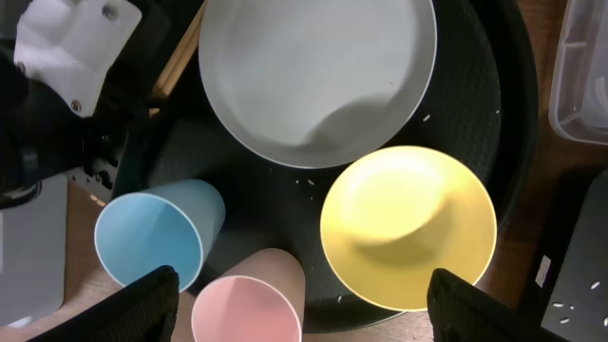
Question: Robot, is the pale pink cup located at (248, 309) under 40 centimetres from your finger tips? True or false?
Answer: True.

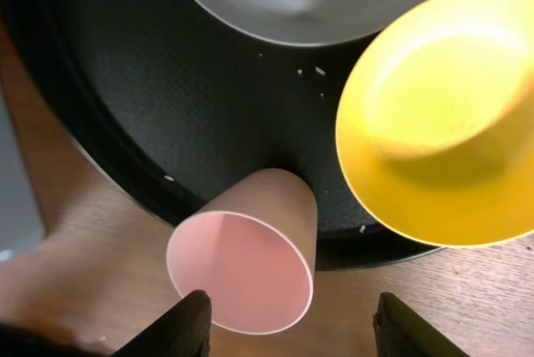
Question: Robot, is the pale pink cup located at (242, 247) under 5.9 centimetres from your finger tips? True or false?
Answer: False.

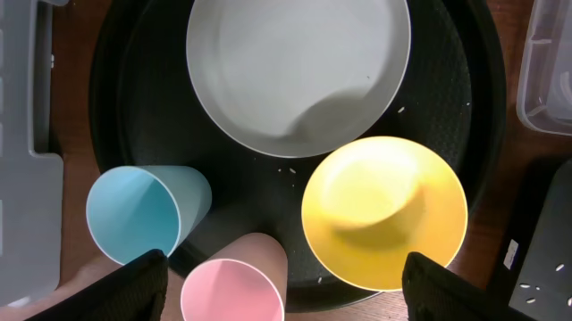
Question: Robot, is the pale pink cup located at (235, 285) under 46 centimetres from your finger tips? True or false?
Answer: True.

